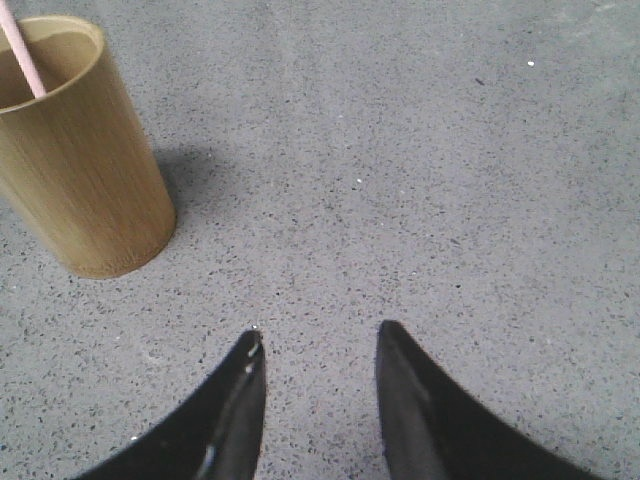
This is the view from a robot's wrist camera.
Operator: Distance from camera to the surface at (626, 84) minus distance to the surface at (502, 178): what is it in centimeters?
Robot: 6.0 centimetres
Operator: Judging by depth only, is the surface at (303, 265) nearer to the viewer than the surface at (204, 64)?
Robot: Yes
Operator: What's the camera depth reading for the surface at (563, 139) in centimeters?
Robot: 37.1 centimetres
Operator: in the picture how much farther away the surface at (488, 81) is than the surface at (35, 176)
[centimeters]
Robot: 18.5 centimetres
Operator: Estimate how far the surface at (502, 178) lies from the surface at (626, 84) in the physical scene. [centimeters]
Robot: 16.1 centimetres
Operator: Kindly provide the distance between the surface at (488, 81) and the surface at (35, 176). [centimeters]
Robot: 34.8 centimetres
